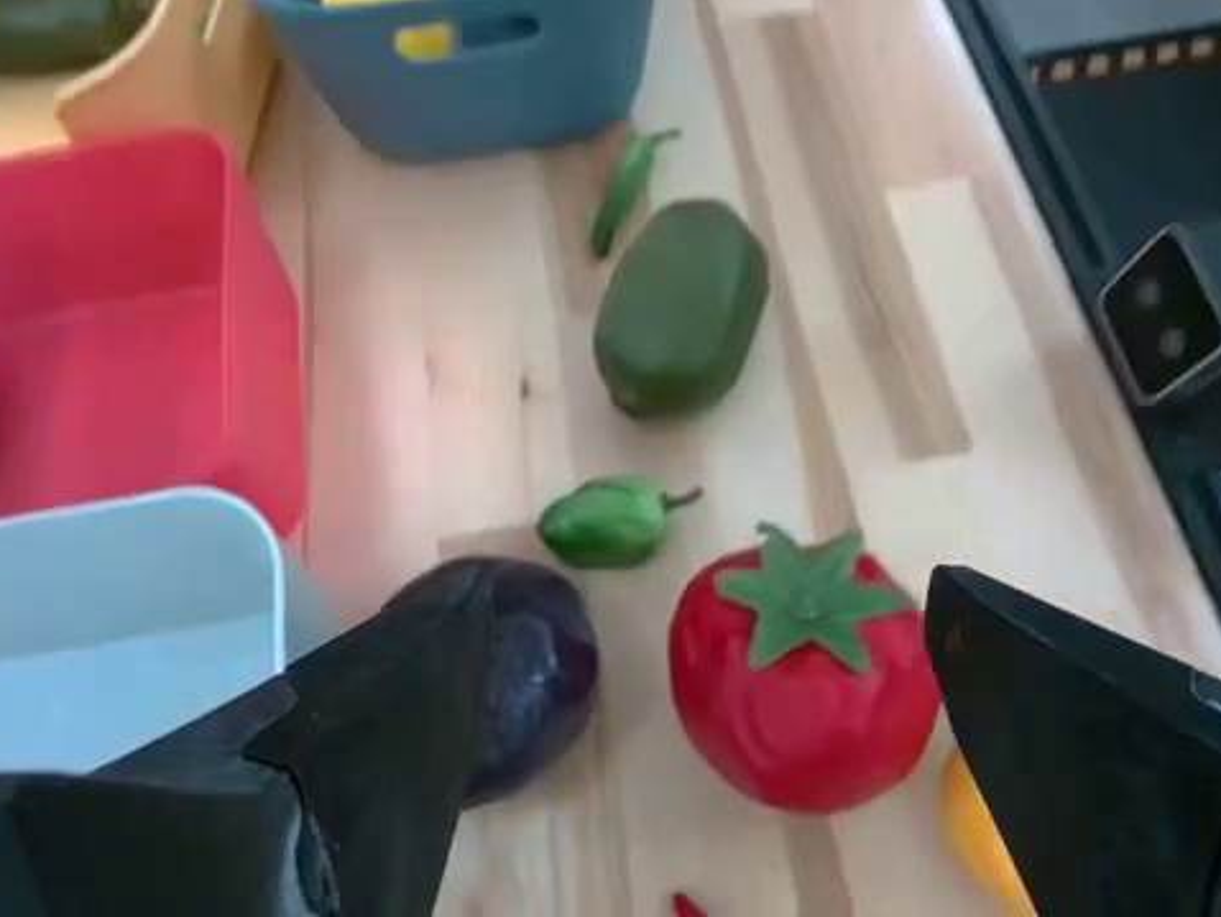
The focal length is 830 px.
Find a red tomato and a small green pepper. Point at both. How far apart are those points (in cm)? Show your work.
Red tomato: at (800, 667), depth ≈ 18.5 cm
Small green pepper: at (614, 519), depth ≈ 24.6 cm
Difference across the image ≈ 5.2 cm
Depth difference = 24.6 − 18.5 = 6.1 cm
Straight-line distance = √(difference across the image² + depth difference²) = √(5.2² + 6.1²) = 8.0 cm
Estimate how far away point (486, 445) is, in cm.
27.8
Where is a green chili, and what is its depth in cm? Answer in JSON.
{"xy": [627, 190], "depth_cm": 31.0}
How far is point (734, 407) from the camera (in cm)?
28.0
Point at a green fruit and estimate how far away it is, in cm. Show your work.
Position in the image: (680, 305)
Opposite edges: (641, 417), (722, 202)
Apparent size = √((722 − 641)² + (417 − 202)²) = 230 px
Physical size ≈ 7.3 cm
Distance = focal length × physical size / apparent size = 830 × 7.3 / 230 = 26.3 cm
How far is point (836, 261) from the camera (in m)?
0.301
